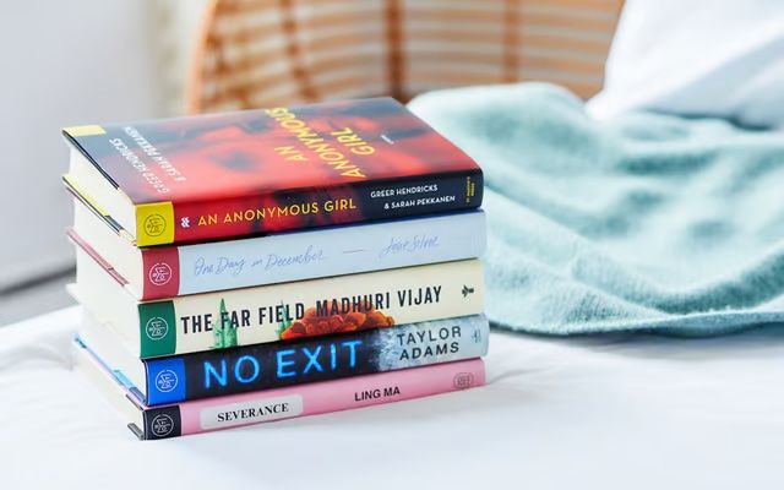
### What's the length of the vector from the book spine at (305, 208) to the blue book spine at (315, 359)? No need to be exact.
3 in

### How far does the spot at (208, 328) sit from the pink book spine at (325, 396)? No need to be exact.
3 in

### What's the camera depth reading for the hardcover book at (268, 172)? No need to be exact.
46 in

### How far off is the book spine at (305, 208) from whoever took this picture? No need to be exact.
46 in

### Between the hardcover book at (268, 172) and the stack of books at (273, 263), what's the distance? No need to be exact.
2 in

